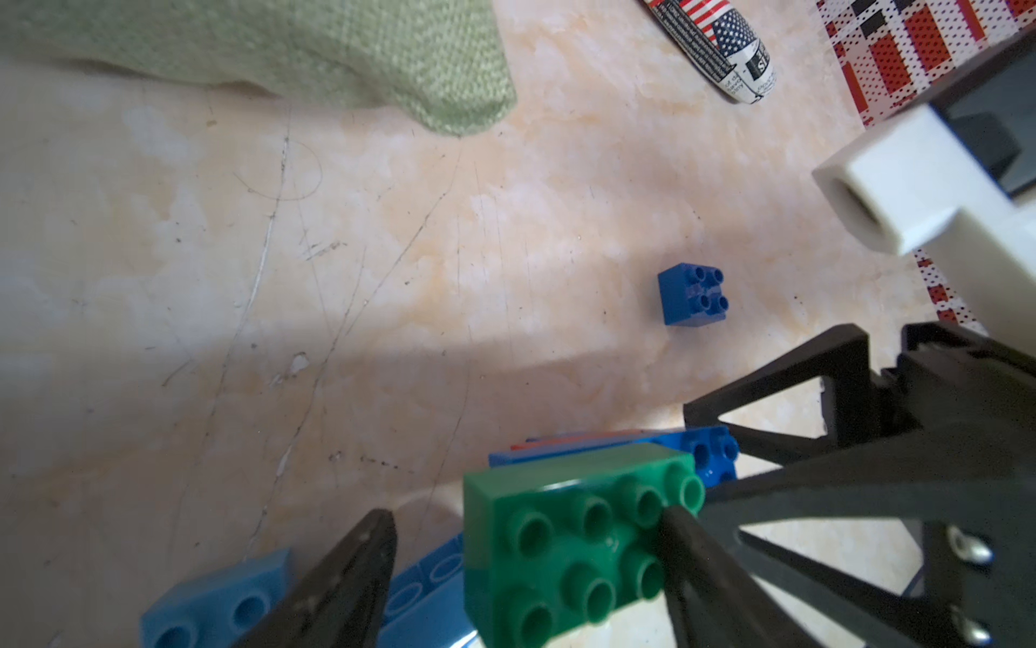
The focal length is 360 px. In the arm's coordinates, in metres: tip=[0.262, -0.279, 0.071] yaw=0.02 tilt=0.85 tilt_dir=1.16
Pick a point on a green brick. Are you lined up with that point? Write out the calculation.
Green brick: at (563, 516)
Going straight down, the gripper lands at: (524, 526)
Gap right in the image ≈ 0.000 m
Gap up in the image ≈ 0.005 m
Image right, in the arm's axes = (cos(yaw), sin(yaw)) = (cos(0.02), sin(0.02)) = (1.000, 0.020)
Image up, in the arm's axes = (-sin(yaw), cos(yaw)) = (-0.020, 1.000)
Move = gap right × image right + gap up × image up = 0.000 × (1.000, 0.020) + 0.005 × (-0.020, 1.000) = (0.000, 0.005) m
New position = tip + move = (0.262, -0.279) + (0.000, 0.005) = (0.262, -0.274) m
Distance to move = √(0.000² + 0.005²) = 0.005 m
Lined up (within 0.02 m)? 0.005 < 0.02, so yes
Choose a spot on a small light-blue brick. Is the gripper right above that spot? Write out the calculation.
Small light-blue brick: at (213, 606)
Going straight down, the gripper lands at: (524, 526)
Gap right in the image ≈ -0.072 m
Gap up in the image ≈ -0.021 m
Image right, in the arm's axes = (cos(yaw), sin(yaw)) = (cos(0.02), sin(0.02)) = (1.000, 0.020)
Image up, in the arm's axes = (-sin(yaw), cos(yaw)) = (-0.020, 1.000)
Move = gap right × image right + gap up × image up = -0.072 × (1.000, 0.020) + (-0.021) × (-0.020, 1.000) = (-0.072, -0.022) m
New position = tip + move = (0.262, -0.279) + (-0.072, -0.022) = (0.190, -0.301) m
Distance to move = √((-0.072)² + (-0.022)²) = 0.075 m
Lined up (within 0.02 m)? 0.075 ≥ 0.02, so no
